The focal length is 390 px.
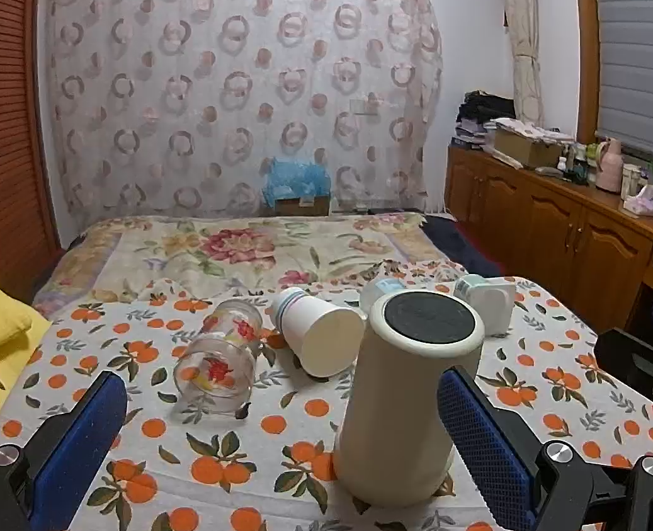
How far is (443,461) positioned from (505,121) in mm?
2018

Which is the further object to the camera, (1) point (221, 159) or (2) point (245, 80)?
(1) point (221, 159)

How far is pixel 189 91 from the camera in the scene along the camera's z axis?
6.199 ft

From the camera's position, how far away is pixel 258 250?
1290 millimetres

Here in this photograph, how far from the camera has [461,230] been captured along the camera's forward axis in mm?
1539

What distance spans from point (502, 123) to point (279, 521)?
2.06 metres

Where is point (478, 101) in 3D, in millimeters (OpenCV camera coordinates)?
(938, -969, 2059)

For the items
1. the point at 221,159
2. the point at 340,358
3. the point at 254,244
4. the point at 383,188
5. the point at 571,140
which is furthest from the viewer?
the point at 383,188

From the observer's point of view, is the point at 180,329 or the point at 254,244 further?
the point at 254,244

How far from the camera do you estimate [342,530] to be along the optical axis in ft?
0.70

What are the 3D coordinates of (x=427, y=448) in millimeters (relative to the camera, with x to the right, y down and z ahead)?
(63, 110, 211)

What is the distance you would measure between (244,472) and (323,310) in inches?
6.07

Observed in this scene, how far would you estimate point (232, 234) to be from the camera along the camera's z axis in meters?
1.41

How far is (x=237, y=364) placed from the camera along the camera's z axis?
292 mm

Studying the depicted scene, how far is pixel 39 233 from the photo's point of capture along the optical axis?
103.8cm

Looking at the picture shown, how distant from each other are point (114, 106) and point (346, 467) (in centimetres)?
221.8

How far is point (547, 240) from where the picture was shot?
1561 mm

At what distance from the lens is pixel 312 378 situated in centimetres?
35.5

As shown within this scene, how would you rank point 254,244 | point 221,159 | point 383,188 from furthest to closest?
point 383,188 → point 221,159 → point 254,244

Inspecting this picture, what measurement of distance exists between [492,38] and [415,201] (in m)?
1.26

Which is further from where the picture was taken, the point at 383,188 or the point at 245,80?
the point at 383,188

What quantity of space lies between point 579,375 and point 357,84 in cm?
206.9

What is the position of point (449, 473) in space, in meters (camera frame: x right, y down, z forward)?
(0.099, 0.158, 0.257)
